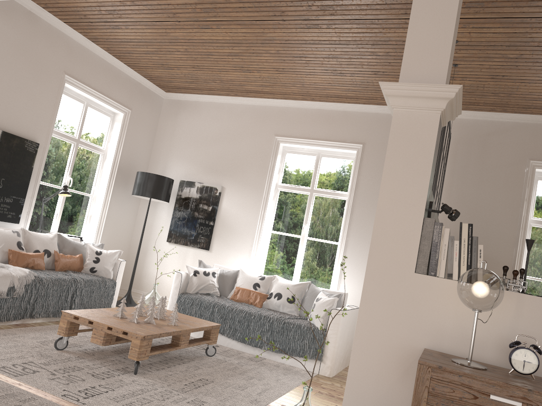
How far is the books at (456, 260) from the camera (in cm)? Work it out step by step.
Edges: (456, 240), (455, 280)
True size ≈ 19.3 cm
Size in pixels = sqrt((456 - 455)^2 + (280 - 240)^2) = 40 px
Focal length ≈ 470 px
Depth = focal length * true size / size in pixels = 470 * 19.3 / 40 = 226.8 cm
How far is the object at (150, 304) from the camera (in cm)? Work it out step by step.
Edges: (154, 296), (146, 315)
True size ≈ 18.2 cm
Size in pixels = sqrt((154 - 146)^2 + (315 - 296)^2) = 21 px
Depth = focal length * true size / size in pixels = 470 * 18.2 / 21 = 407.3 cm
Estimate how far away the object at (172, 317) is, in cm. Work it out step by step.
Edges: (174, 306), (173, 325)
True size ≈ 16.4 cm
Size in pixels = sqrt((174 - 173)^2 + (325 - 306)^2) = 19 px
Depth = focal length * true size / size in pixels = 470 * 16.4 / 19 = 405.7 cm
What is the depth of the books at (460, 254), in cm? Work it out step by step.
Edges: (460, 221), (460, 276)
True size ≈ 26.6 cm
Size in pixels = 276 - 221 = 55 px
Depth = focal length * true size / size in pixels = 470 * 26.6 / 55 = 227.3 cm
